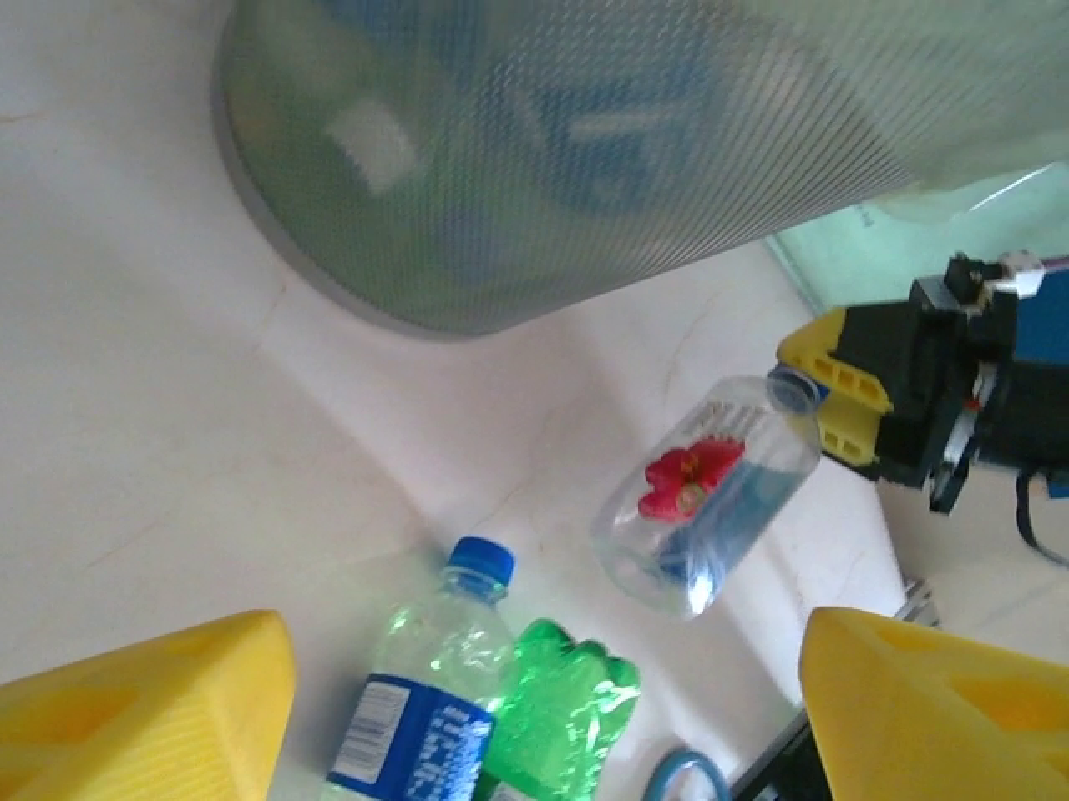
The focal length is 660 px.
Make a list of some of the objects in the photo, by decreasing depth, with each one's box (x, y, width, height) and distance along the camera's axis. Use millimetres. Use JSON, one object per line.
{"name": "green plastic bottle", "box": [474, 619, 166, 182], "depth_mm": 275}
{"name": "bottle with blue cap", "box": [322, 537, 192, 264], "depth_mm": 244}
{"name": "mesh trash bin", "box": [217, 0, 852, 335], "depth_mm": 216}

